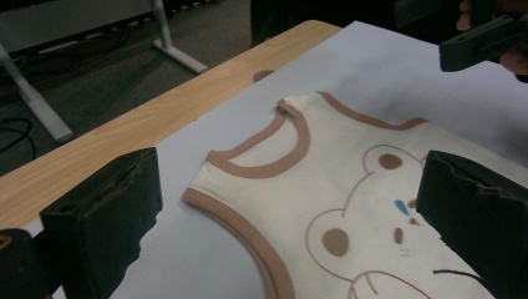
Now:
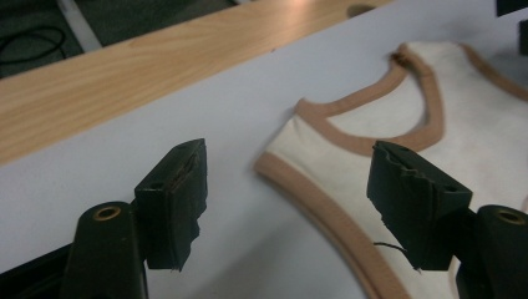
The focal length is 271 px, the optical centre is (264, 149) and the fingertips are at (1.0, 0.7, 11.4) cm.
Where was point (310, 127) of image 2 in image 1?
[217, 167]
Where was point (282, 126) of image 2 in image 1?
[198, 170]
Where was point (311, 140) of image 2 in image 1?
[218, 175]
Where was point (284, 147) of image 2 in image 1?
[199, 183]
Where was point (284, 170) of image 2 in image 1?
[200, 196]
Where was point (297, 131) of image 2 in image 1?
[208, 171]
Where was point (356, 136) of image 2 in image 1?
[249, 167]
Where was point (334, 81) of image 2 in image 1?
[236, 133]
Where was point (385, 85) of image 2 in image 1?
[270, 129]
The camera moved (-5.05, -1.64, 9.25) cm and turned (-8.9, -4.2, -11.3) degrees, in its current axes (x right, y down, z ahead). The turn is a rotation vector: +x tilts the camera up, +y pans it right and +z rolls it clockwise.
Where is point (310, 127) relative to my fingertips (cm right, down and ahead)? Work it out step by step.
In image 1: (217, 167)
Lens distortion: small
Without the rotation = (217, 167) rotated by (8.9, 4.2, 11.3) degrees = (239, 118)
Disparity in x = 239 - 310 = -71 px
Pixels from centre = 239 - 264 = -25 px
Depth = (focal length × move right - pixels from centre × move ahead) / disparity = (271 × (-5.05) - (-25) × 9.25) / (-71) = (-1368.55 - (-231.25)) / (-71) = -1137.3 / (-71) = 16.0 cm
Right of the camera = (x - centre x) × depth / focal length = (310 - 264) × 16.0 / 271 = 2.7 cm
Down from the camera = (y - centre y) × depth / focal length = (127 - 149) × 16.0 / 271 = -1.3 cm
Offset = (right, down, depth) - fingertips = (2.7, -1.3, 16.0) - (1.0, 0.7, 11.4) = (1.7, -2.0, 4.6) cm
Between the fingers? no
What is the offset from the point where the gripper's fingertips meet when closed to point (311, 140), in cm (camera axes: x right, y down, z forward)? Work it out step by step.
In image 1: (218, 175)
Lens distortion: small
Without the rotation = (218, 175) rotated by (8.9, 4.2, 11.3) degrees = (238, 126)
Disparity in x = 238 - 311 = -73 px
Pixels from centre = 238 - 264 = -26 px
Depth = (focal length × move right - pixels from centre × move ahead) / disparity = (271 × (-5.05) - (-26) × 9.25) / (-73) = (-1368.55 - (-240.5)) / (-73) = -1128.05 / (-73) = 15.5 cm
Right of the camera = (x - centre x) × depth / focal length = (311 - 264) × 15.5 / 271 = 2.7 cm
Down from the camera = (y - centre y) × depth / focal length = (140 - 149) × 15.5 / 271 = -0.5 cm
Offset = (right, down, depth) - fingertips = (2.7, -0.5, 15.5) - (1.0, 0.7, 11.4) = (1.7, -1.2, 4.1) cm
Between the fingers? no
